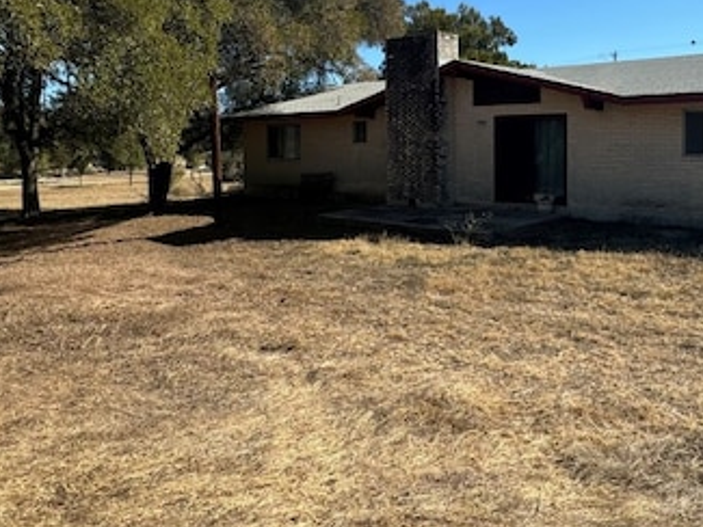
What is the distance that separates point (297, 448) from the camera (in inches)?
166

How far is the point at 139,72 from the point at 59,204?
19.3 meters

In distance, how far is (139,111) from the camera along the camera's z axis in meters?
9.84

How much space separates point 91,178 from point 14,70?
4917 cm

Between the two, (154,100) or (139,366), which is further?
(154,100)

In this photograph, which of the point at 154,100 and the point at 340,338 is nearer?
the point at 340,338

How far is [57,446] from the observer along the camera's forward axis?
4404 mm

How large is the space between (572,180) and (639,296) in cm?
682

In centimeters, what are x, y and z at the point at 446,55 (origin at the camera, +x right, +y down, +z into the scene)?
(214, -471, 1527)

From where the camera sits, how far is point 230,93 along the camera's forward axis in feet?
76.6

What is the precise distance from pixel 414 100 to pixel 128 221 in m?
7.29

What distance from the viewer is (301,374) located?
554 cm

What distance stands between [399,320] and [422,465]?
3.21 meters

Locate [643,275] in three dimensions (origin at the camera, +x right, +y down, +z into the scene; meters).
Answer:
(3.70, 0.15, 8.63)

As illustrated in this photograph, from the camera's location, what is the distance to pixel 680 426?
420 centimetres

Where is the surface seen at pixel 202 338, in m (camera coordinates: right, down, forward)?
(-1.31, 0.63, 6.73)

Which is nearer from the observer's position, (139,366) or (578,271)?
(139,366)

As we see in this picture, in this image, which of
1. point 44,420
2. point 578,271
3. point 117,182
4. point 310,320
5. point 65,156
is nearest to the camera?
point 44,420

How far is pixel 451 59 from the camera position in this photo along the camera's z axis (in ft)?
50.3

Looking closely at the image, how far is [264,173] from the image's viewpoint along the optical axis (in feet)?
68.8

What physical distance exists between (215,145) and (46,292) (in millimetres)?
9881

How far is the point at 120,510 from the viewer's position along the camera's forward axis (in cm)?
359

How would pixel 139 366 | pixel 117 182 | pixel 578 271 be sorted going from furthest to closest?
pixel 117 182, pixel 578 271, pixel 139 366
